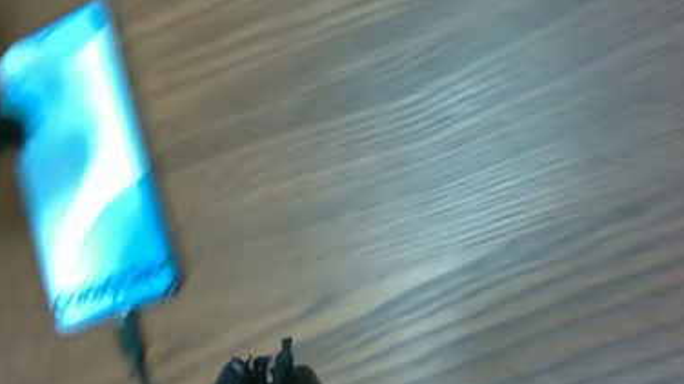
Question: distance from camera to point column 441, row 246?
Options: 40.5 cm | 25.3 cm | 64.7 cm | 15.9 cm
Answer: 25.3 cm

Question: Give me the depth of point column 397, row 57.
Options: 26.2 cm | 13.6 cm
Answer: 26.2 cm

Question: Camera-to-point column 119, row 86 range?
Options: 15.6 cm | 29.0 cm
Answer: 29.0 cm

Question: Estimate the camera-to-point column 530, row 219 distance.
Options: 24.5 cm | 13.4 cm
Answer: 24.5 cm

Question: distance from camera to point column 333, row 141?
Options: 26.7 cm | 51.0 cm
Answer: 26.7 cm

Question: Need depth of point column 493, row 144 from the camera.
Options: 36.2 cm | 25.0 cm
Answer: 25.0 cm

